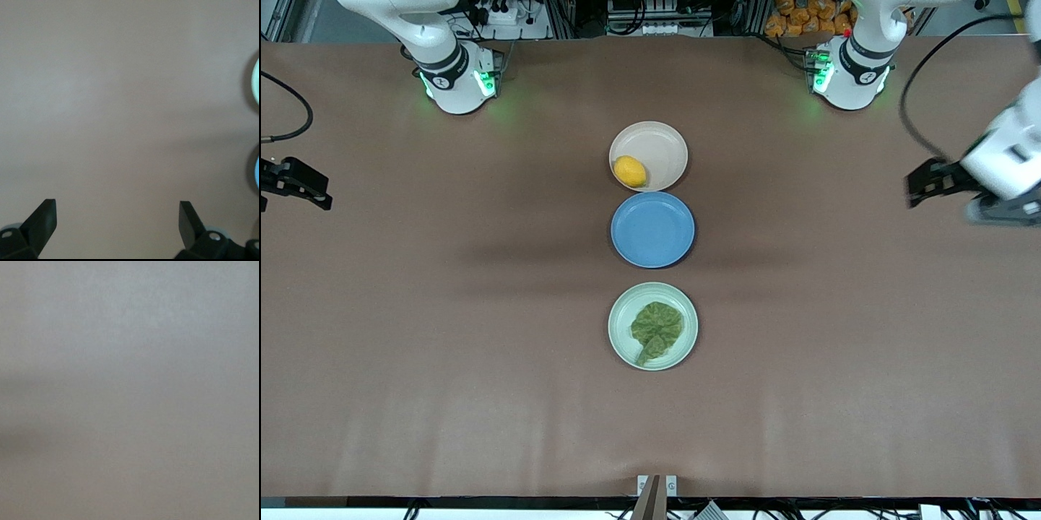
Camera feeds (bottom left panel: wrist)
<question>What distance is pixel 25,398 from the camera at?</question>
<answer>56.6 cm</answer>
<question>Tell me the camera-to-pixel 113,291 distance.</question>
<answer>56.3 cm</answer>
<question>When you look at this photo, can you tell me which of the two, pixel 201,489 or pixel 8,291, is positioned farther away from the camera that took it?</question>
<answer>pixel 201,489</answer>
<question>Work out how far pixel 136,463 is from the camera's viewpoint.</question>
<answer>60.7 cm</answer>
